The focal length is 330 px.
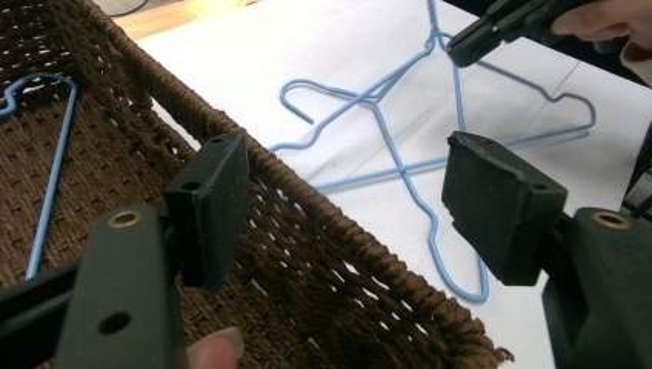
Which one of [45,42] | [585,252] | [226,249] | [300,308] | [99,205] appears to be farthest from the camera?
[45,42]

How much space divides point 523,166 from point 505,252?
2.3cm

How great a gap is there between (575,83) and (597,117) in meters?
0.07

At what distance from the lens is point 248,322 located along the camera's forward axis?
20.3cm

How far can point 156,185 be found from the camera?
0.840 feet

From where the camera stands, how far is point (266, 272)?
0.648 ft

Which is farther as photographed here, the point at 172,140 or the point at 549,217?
the point at 172,140

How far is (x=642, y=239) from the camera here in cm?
6.6

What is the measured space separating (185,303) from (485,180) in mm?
191

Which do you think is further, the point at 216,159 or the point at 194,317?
the point at 194,317

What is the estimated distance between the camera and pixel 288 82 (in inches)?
14.15

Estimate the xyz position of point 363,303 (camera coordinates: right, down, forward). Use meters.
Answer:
(0.016, 0.049, 0.136)

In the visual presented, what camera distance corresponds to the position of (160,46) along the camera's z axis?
14.77 inches

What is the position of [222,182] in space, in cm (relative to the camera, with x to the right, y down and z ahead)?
(-2.7, 0.0, 8.7)

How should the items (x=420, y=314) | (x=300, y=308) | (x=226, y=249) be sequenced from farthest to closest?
1. (x=300, y=308)
2. (x=420, y=314)
3. (x=226, y=249)

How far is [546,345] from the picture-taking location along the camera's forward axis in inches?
8.64

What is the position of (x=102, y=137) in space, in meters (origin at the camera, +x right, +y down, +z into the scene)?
(-0.187, -0.039, 0.278)

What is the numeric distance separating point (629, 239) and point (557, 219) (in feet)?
0.04

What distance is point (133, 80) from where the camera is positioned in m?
0.20

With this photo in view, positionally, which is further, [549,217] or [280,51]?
[280,51]

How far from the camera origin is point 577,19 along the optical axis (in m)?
0.24

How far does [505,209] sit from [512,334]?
18.5 cm

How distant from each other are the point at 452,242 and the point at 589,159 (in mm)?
209
